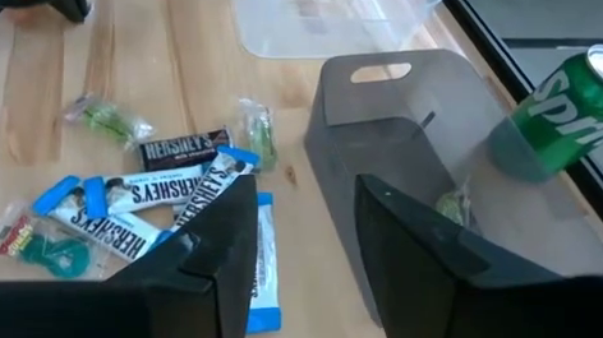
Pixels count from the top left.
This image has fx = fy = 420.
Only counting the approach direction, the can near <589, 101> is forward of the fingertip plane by 7.6 inches.
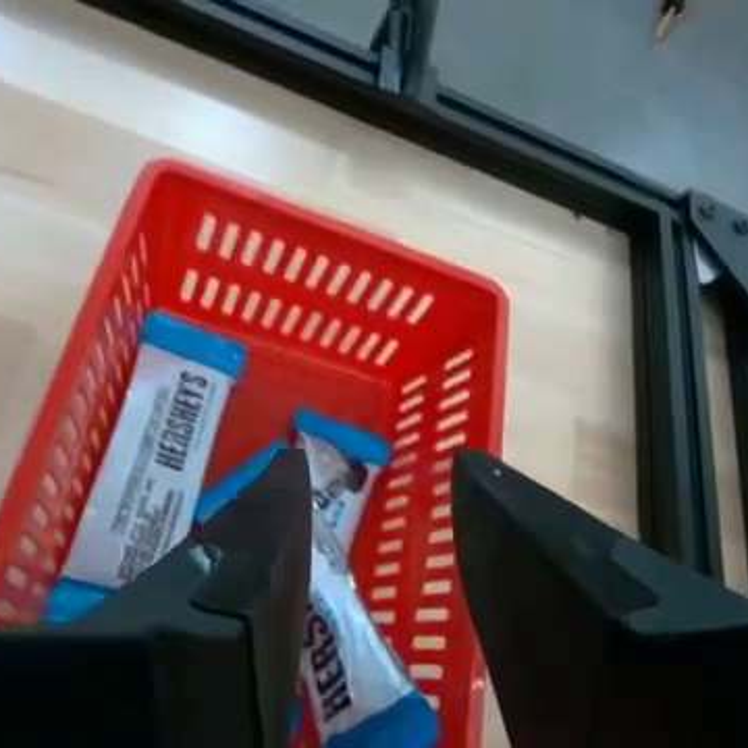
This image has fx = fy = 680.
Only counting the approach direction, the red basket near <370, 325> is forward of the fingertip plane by 4.7 inches.
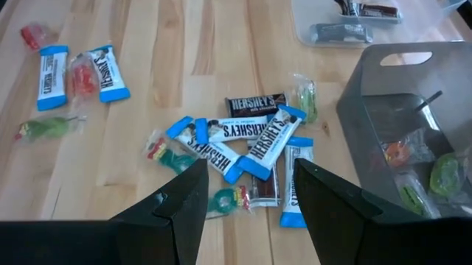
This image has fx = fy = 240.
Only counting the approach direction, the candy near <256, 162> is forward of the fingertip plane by 4.9 inches.
